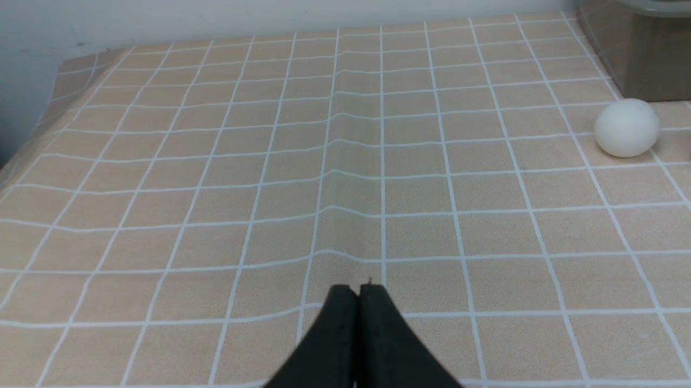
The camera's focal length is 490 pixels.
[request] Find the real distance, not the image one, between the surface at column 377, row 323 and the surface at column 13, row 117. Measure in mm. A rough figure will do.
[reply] 659 mm
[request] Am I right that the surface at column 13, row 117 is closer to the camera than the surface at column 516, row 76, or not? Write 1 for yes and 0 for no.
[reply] 0
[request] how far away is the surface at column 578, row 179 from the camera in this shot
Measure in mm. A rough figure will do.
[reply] 329 mm
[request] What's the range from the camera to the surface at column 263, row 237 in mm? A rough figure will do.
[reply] 306 mm
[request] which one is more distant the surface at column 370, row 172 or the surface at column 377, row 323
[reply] the surface at column 370, row 172
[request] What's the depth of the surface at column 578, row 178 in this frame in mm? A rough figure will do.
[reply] 330 mm
